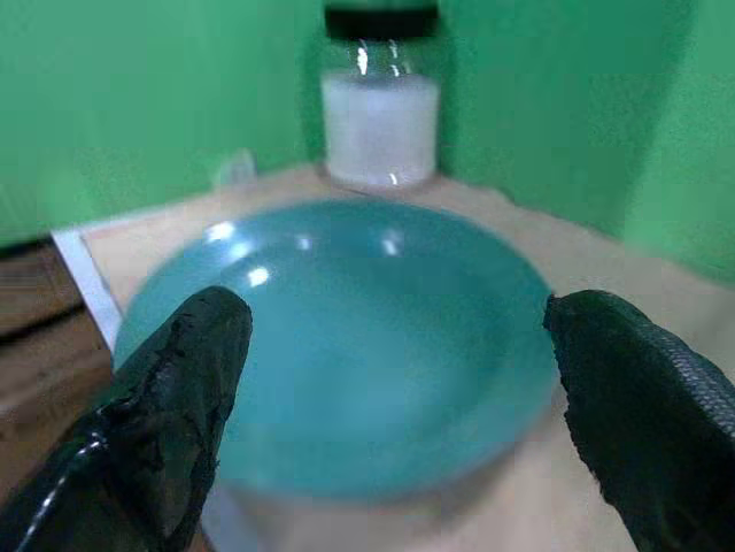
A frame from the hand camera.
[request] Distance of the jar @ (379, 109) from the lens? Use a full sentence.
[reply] Along the camera's viewing axis, the jar @ (379, 109) is 37.8 cm out.
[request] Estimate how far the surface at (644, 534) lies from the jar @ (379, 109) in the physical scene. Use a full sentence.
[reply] Going straight from the jar @ (379, 109) to the surface at (644, 534) covers 35.3 cm.
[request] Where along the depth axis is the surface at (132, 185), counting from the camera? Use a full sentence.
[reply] The surface at (132, 185) is at a depth of 40.6 cm.
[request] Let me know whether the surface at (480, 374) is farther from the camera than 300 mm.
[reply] Nope
